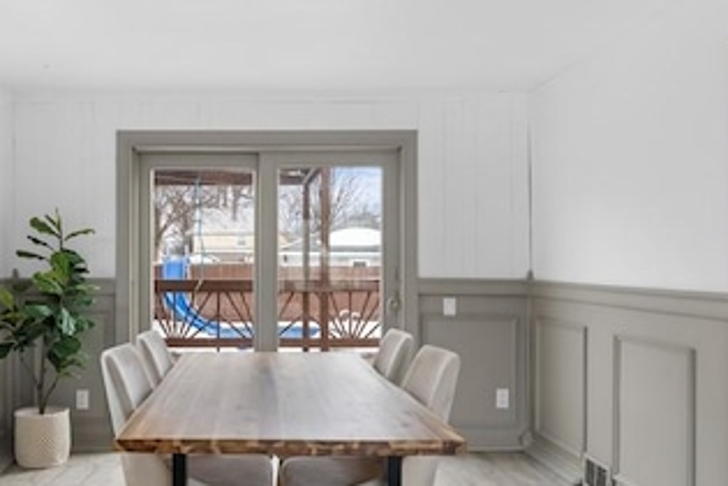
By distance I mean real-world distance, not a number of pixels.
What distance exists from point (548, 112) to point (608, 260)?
3.97 ft

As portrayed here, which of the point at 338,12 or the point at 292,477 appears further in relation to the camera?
the point at 338,12

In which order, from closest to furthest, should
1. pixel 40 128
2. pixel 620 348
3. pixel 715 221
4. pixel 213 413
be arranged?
pixel 213 413 < pixel 715 221 < pixel 620 348 < pixel 40 128

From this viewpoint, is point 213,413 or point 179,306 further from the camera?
point 179,306

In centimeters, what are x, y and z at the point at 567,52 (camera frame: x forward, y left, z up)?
(426, -106, 100)

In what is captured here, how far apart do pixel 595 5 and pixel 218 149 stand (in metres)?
2.52

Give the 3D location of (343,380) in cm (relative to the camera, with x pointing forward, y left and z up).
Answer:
(297, 9, -54)

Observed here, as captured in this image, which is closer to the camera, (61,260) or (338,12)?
(338,12)

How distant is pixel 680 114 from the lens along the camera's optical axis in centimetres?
347

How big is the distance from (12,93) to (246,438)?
3718 mm

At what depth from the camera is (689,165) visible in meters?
3.38

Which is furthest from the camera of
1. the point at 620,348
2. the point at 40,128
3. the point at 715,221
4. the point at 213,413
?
the point at 40,128

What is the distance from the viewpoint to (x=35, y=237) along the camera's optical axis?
4784 mm

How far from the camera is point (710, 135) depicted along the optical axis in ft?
10.6

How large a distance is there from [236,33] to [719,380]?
8.46ft

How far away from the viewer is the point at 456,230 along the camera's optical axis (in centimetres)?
513

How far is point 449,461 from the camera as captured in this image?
4722mm

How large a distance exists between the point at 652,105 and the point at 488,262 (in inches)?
67.2

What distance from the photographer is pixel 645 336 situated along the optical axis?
366 centimetres

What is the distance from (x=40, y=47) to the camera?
3.82 meters

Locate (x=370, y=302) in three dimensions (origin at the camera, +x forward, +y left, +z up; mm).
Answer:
(5213, -33, -406)

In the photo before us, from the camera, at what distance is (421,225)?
5111 millimetres

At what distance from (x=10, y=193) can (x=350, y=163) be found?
2.23 metres
